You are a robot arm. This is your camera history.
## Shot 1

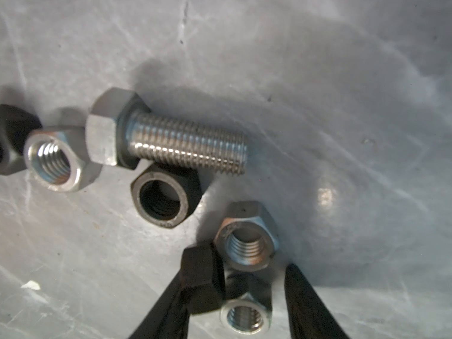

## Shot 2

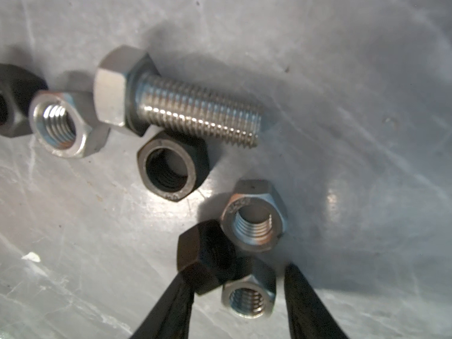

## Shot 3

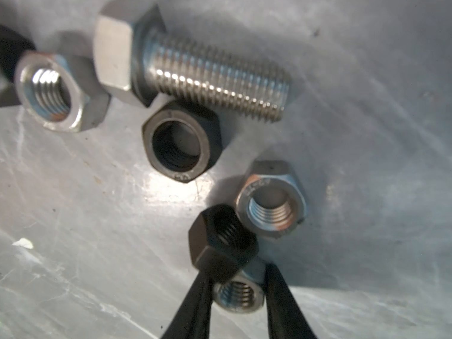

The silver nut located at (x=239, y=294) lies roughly 0.8 centimeters from the fingertips.
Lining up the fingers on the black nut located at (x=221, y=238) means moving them 0.5 centimeters left and 3.3 centimeters up.
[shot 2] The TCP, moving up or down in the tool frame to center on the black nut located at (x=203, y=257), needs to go 2.3 centimeters up.
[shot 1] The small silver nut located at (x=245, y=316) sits 1.8 centimeters from the gripper's fingertips.
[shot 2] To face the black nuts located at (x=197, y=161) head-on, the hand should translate 1.3 centimeters left and 5.6 centimeters up.
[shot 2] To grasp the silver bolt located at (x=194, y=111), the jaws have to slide left.
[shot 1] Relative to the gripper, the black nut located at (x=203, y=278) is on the left.
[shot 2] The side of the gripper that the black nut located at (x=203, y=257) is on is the left.
